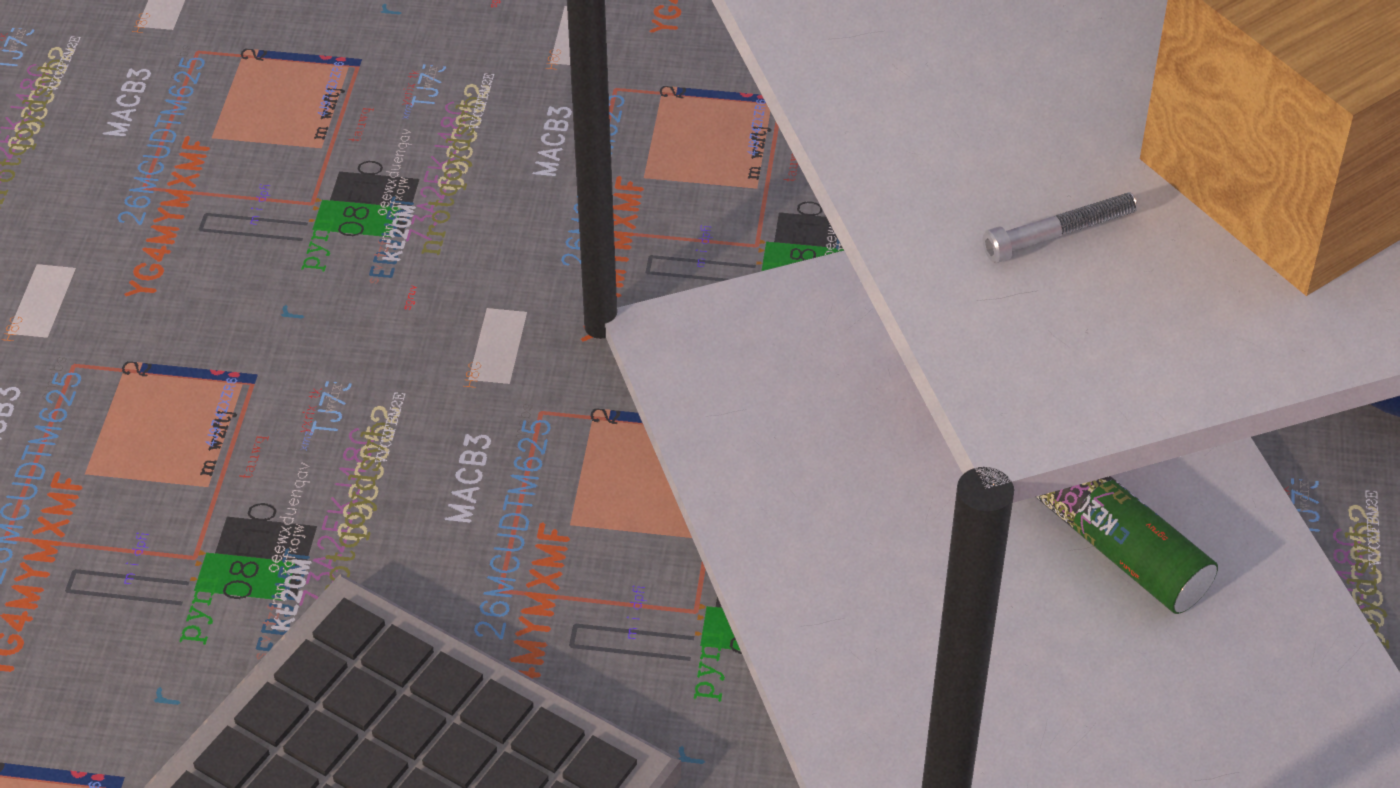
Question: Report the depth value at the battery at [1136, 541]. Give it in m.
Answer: Around 0.803 metres.

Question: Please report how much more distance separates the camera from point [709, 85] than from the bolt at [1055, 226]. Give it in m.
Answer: Around 0.412 metres.

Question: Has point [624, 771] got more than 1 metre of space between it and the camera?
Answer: No.

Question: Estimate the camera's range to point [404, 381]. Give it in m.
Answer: Around 0.883 metres.

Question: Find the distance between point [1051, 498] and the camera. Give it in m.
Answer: Around 0.823 metres.

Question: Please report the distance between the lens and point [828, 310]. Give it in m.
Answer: Around 0.895 metres.

